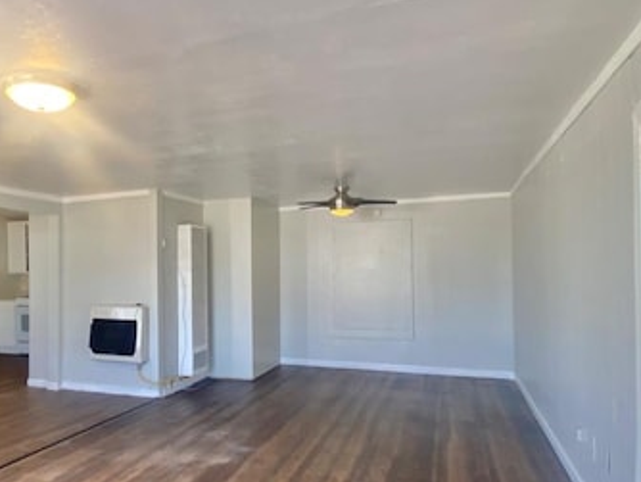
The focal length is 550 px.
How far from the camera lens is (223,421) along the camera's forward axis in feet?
16.1

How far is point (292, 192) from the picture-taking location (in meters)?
6.57

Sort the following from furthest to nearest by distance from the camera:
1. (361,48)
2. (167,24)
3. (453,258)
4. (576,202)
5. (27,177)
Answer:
(453,258), (27,177), (576,202), (361,48), (167,24)

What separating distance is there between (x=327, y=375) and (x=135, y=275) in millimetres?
2860

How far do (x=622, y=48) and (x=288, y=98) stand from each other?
1419 mm

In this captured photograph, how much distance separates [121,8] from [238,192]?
4628 mm

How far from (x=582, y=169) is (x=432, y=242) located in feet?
13.7

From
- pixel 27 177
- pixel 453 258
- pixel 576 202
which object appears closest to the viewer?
pixel 576 202

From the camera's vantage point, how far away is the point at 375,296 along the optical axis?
7699 millimetres

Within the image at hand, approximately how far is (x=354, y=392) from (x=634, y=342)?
160 inches

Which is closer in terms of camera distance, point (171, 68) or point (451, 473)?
point (171, 68)

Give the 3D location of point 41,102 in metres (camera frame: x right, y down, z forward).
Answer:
(-1.31, -0.65, 2.41)

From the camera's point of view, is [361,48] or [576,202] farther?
[576,202]

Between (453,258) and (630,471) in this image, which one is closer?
(630,471)

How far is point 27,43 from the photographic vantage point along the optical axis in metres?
1.97

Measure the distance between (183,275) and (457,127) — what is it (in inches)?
140

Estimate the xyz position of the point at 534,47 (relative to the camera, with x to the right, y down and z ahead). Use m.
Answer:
(0.83, -0.78, 2.50)

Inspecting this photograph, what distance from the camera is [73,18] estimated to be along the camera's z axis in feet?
5.99

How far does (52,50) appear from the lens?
2063 millimetres

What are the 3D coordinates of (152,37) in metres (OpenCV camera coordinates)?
(-0.64, -0.77, 2.04)

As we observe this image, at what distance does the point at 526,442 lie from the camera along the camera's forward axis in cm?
466

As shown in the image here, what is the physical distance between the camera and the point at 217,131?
11.6 ft

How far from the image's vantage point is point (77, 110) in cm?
289
